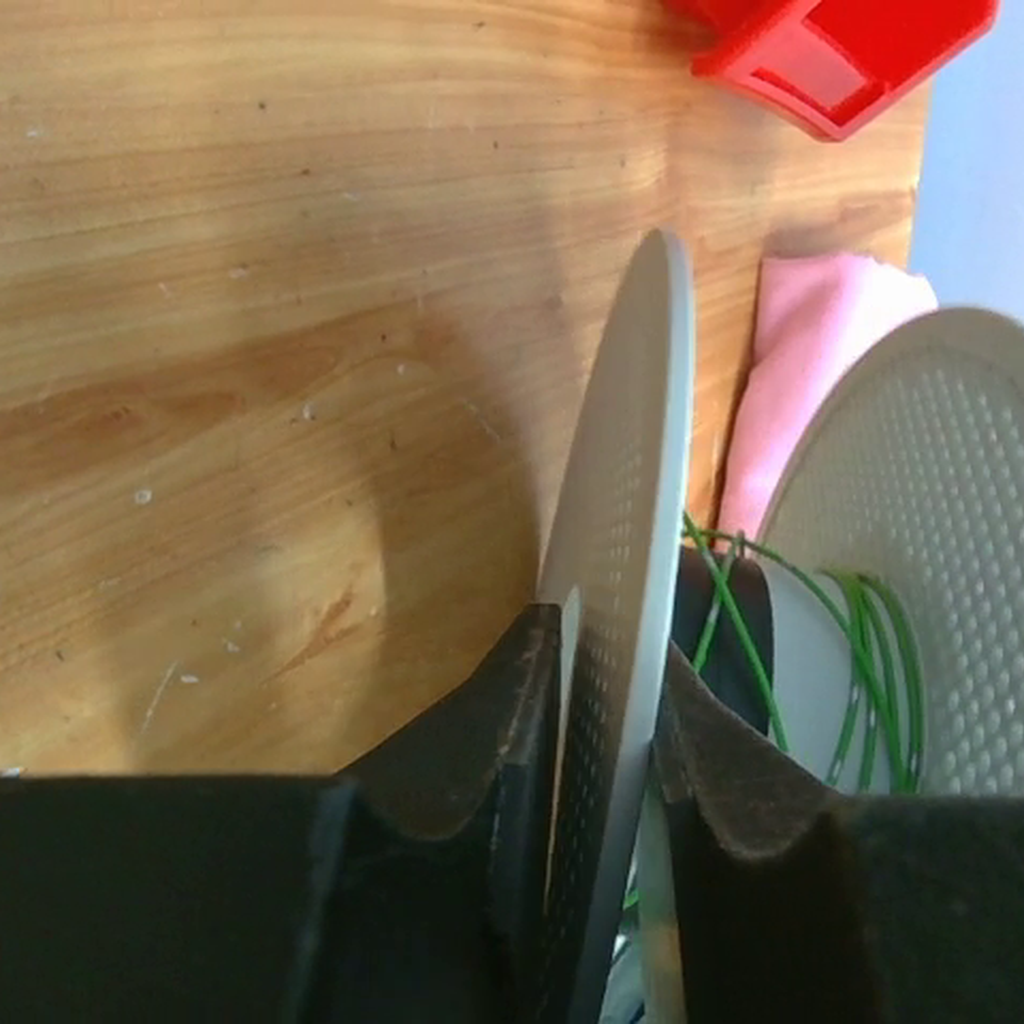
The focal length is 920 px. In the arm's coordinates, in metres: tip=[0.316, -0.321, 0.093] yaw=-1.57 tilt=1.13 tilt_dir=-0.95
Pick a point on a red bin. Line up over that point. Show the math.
Red bin: pixel (824, 58)
Going straight down, the gripper lands at: (249, 542)
Error right in the image ≈ 0.196 m
Error up in the image ≈ 0.115 m
Image right, in the arm's axes = (cos(yaw), sin(yaw)) = (cos(-1.57), sin(-1.57)) = (0.001, -1.000)
Image up, in the arm's axes = (-sin(yaw), cos(yaw)) = (1.000, 0.001)
Move = error right × image right + error up × image up = 0.196 × (0.001, -1.000) + 0.115 × (1.000, 0.001) = (0.115, -0.196) m
New position = tip + move = (0.316, -0.321) + (0.115, -0.196) = (0.431, -0.517) m
Length of the move = √(0.115² + (-0.196)²) = 0.227 m
Already lined up (within 0.02 m)? 0.227 ≥ 0.02, so no
